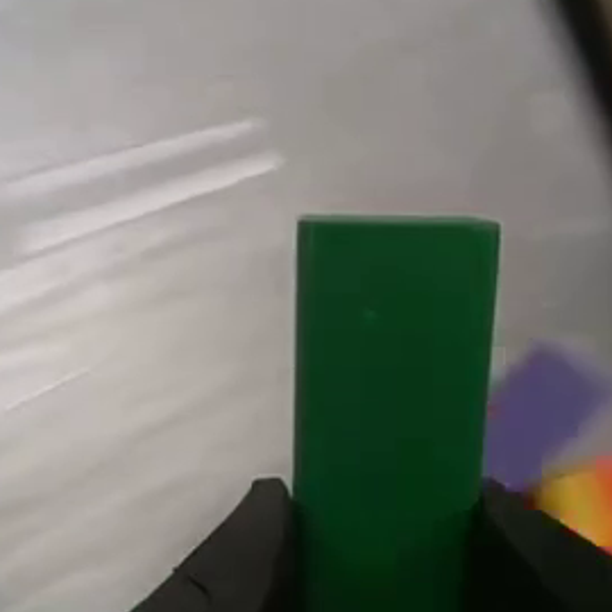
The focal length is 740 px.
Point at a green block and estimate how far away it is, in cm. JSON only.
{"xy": [395, 273], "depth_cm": 8.8}
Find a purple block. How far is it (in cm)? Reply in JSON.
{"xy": [547, 397], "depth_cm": 20.5}
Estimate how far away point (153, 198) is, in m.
0.233
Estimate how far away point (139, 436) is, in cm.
21.1
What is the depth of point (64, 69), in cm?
22.1
